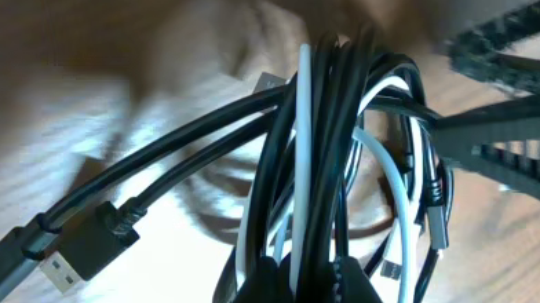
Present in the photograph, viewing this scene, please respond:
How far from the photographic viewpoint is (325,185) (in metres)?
0.090

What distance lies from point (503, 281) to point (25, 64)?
24.3cm

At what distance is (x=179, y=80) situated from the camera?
0.464 ft

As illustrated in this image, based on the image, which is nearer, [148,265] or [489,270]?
[148,265]

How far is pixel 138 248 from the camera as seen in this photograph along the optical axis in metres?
0.155

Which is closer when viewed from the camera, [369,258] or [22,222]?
[22,222]

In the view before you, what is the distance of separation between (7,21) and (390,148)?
134 millimetres

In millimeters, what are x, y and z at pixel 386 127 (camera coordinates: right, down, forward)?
(47, -10, 175)

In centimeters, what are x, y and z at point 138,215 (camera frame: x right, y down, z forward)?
(-3.8, 1.8, 13.5)

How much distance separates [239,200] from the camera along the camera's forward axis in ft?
0.535

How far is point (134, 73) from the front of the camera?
0.446 ft

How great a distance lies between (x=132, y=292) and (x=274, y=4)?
4.27 inches

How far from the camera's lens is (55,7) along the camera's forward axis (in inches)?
4.86

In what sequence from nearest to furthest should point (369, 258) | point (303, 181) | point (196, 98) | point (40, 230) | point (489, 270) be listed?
point (303, 181) → point (40, 230) → point (196, 98) → point (369, 258) → point (489, 270)

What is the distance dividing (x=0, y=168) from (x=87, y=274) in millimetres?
39

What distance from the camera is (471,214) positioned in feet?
0.692

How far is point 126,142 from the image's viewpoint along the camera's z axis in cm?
14.2

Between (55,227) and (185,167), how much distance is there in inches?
1.46

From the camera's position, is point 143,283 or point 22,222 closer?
point 22,222

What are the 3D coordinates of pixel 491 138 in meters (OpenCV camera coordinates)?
(0.063, -0.004, 0.123)

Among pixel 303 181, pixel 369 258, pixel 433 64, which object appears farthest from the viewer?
pixel 369 258

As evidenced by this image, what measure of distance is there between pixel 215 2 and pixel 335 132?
69 millimetres

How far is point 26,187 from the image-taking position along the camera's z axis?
0.137 meters
